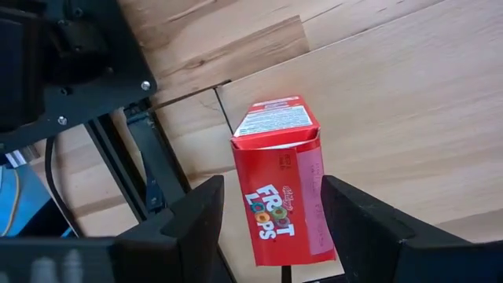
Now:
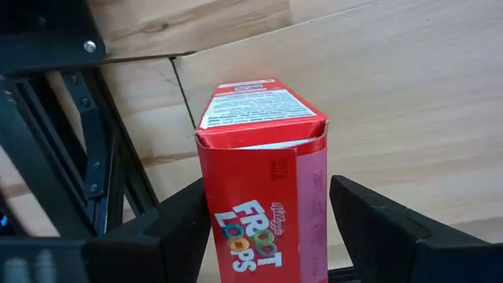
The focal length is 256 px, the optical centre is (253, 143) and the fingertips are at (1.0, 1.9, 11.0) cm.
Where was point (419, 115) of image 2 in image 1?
[428, 116]
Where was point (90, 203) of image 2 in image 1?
[151, 214]
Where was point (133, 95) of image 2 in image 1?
[178, 121]
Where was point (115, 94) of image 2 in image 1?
[163, 122]
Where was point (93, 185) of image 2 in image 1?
[153, 199]
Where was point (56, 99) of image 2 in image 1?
[116, 130]
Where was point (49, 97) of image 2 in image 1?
[111, 129]
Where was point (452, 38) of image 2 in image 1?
[452, 47]
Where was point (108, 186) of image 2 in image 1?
[165, 199]
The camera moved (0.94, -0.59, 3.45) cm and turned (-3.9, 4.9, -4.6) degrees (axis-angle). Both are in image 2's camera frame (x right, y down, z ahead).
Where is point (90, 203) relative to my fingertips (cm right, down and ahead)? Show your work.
Same point in image 1: (151, 214)
Lens distortion: small
Without the rotation = (151, 214) rotated by (3.9, -4.9, 4.6) degrees = (122, 189)
Shift in x = 122 − 90 = 32 px
Pixels from centre = 122 − 253 = -131 px
Depth = (focal length × move right − pixels from centre × move ahead) ÷ shift = (256 × 0.94 − (-131) × 3.45) ÷ 32 = (240.64 − (-451.95)) ÷ 32 = 692.59 ÷ 32 = 21.6 cm
Right of the camera = (x − centre x) × depth ÷ focal length = (90 − 253) × 21.6 ÷ 256 = -13.8 cm
Down from the camera = (y − centre y) × depth ÷ focal length = (203 − 143) × 21.6 ÷ 256 = 5.1 cm
Offset = (right, down, depth) − fingertips = (-13.8, 5.1, 21.6) − (1.0, 1.9, 11.0) = (-14.8, 3.2, 10.6) cm
Is that point where the fingertips would close? no
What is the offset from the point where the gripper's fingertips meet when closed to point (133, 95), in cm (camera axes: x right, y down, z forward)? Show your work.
Same point in image 1: (178, 121)
Lens distortion: small
Without the rotation = (178, 121) rotated by (3.9, -4.9, 4.6) degrees = (156, 95)
Shift in x = 156 − 133 = 23 px
Pixels from centre = 156 − 253 = -97 px
Depth = (focal length × move right − pixels from centre × move ahead) ÷ shift = (256 × 0.94 − (-97) × 3.45) ÷ 23 = (240.64 − (-334.65)) ÷ 23 = 575.29 ÷ 23 = 25.0 cm
Right of the camera = (x − centre x) × depth ÷ focal length = (133 − 253) × 25.0 ÷ 256 = -11.7 cm
Down from the camera = (y − centre y) × depth ÷ focal length = (95 − 143) × 25.0 ÷ 256 = -4.7 cm
Offset = (right, down, depth) − fingertips = (-11.7, -4.7, 25.0) − (1.0, 1.9, 11.0) = (-12.7, -6.6, 14.0) cm
Is that point where the fingertips would close? no
